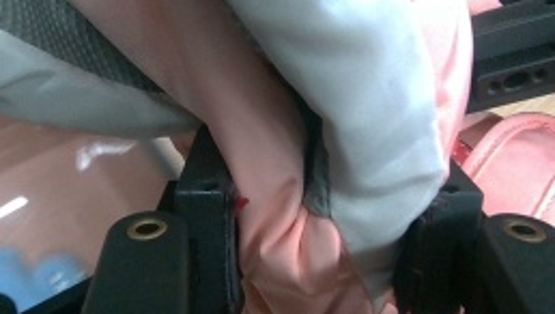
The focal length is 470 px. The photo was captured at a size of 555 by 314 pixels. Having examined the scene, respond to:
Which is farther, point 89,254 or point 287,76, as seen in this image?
point 89,254

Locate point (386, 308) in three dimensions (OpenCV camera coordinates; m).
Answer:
(0.021, 0.029, 0.092)

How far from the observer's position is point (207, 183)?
0.081 m

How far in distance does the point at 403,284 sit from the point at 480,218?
18mm

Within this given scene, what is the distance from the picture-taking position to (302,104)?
83 mm

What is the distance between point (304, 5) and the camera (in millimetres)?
63

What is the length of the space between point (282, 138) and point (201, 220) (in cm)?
2.0

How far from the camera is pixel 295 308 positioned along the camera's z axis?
91mm

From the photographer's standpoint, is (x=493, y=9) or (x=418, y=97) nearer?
(x=418, y=97)

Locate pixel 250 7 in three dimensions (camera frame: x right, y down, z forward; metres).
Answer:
(-0.004, -0.021, 0.066)

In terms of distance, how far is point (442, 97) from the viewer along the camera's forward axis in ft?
0.273

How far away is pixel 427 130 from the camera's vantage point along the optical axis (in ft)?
0.248

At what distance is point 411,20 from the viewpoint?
0.069 m

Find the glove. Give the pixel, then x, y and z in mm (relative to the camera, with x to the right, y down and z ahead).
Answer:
(293, 237), at (3, 15, 86)

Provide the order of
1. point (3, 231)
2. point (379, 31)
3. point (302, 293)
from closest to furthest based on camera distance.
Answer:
1. point (379, 31)
2. point (302, 293)
3. point (3, 231)

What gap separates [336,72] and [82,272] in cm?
23.0

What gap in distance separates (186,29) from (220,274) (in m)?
0.042

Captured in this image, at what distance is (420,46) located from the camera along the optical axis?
2.80 inches
